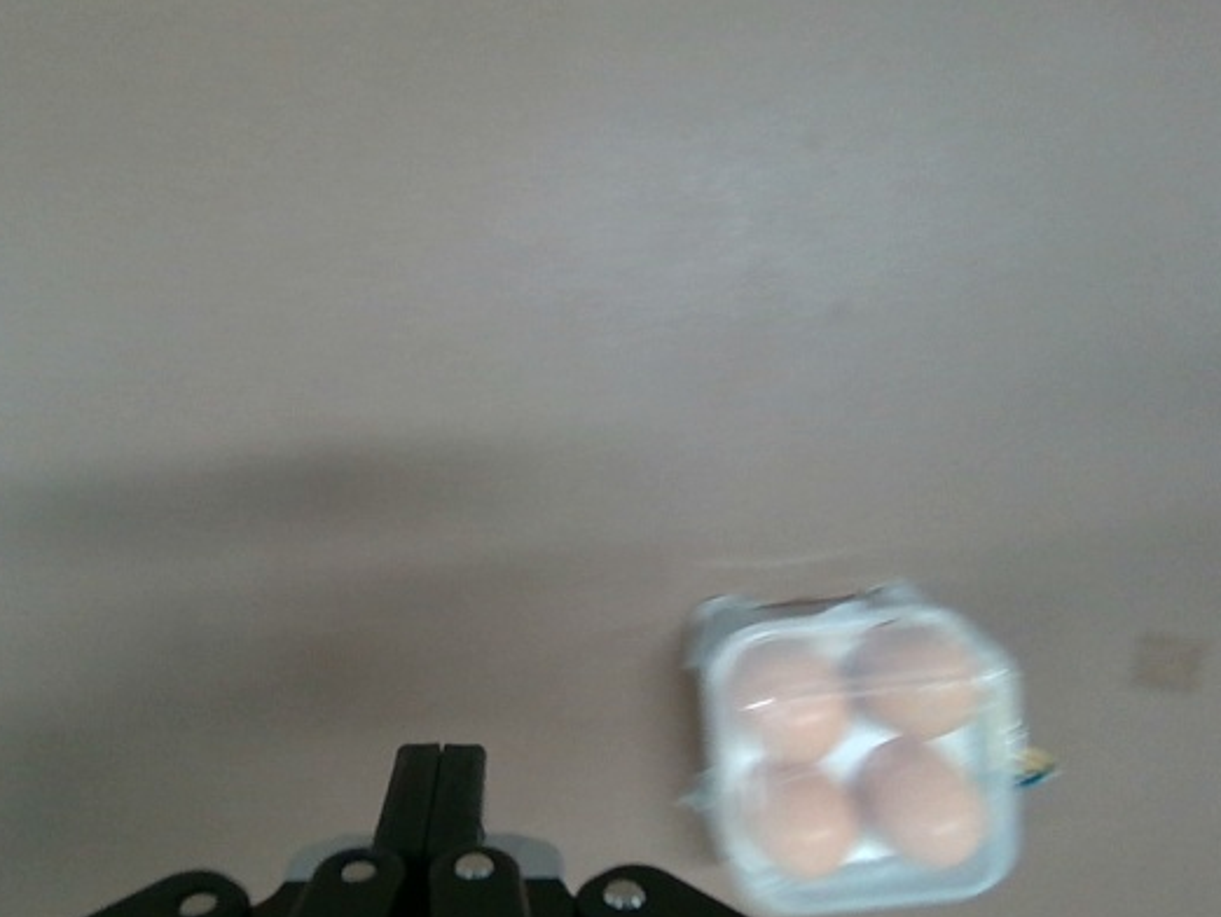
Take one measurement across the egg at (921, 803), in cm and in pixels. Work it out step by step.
Physical size ≈ 3.6 cm
Edges: (886, 839), (957, 768)
Size in the image = √((957 - 886)² + (839 - 768)²) = 100 px
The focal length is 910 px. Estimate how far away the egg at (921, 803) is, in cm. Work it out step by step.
Depth = focal length × physical size / size in the image = 910 × 3.6 / 100 = 32.8 cm
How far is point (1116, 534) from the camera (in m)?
0.364
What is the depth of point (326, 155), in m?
0.343
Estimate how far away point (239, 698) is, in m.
0.364
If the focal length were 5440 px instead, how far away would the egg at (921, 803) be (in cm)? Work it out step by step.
Depth = focal length × physical size / size in the image = 5440 × 3.6 / 100 = 195.8 cm
